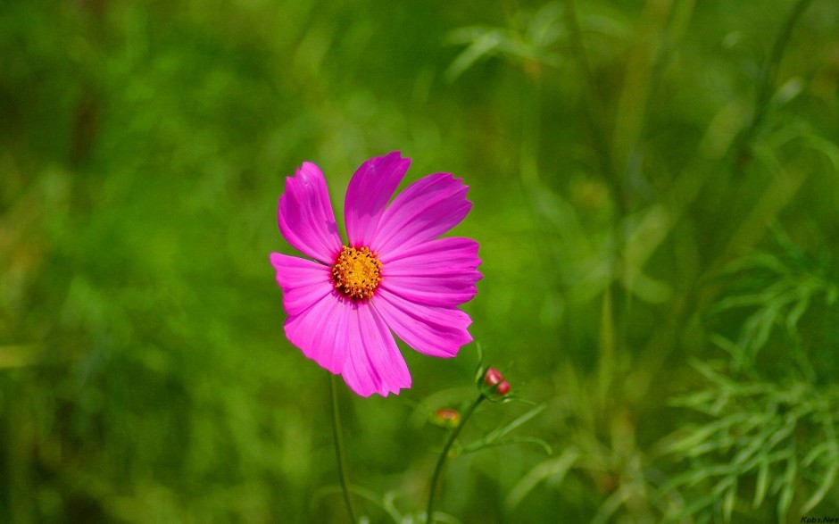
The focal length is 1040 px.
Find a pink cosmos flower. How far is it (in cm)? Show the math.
Position in the image: (376, 271)
Endpoints: (372, 393), (377, 157)
Span in pixels = √((377 - 372)² + (393 - 157)²) = 236 px
Real span ≈ 7.1 cm
Distance = focal length · real span / span in pixels = 1040 · 7.1 / 236 = 31.3 cm
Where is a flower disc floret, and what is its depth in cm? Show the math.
Position in the image: (356, 272)
Endpoints: (354, 247), (358, 299)
Span in pixels = √((358 - 354)² + (299 - 247)²) = 52 px
Real span ≈ 1.6 cm
Distance = focal length · real span / span in pixels = 1040 · 1.6 / 52 = 32.0 cm
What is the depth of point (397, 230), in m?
0.324
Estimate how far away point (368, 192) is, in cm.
30.8
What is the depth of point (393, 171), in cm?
30.3
